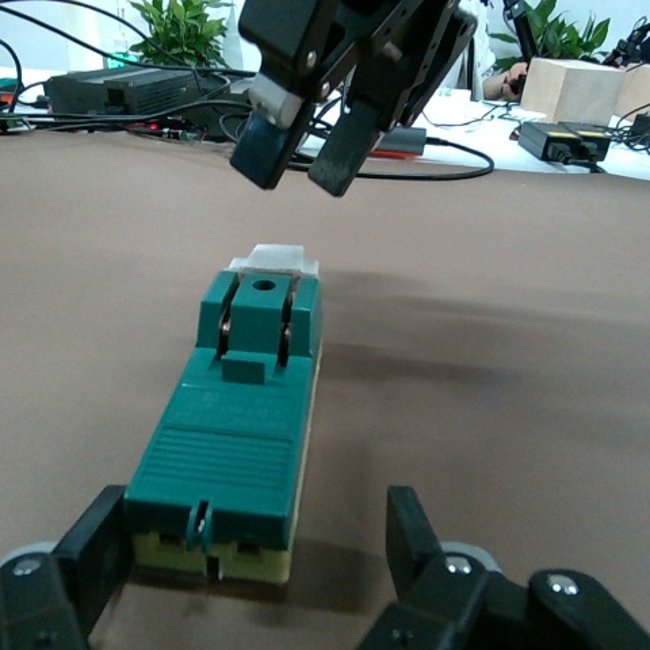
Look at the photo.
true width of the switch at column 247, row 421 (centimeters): 4.5
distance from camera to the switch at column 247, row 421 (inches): 6.3
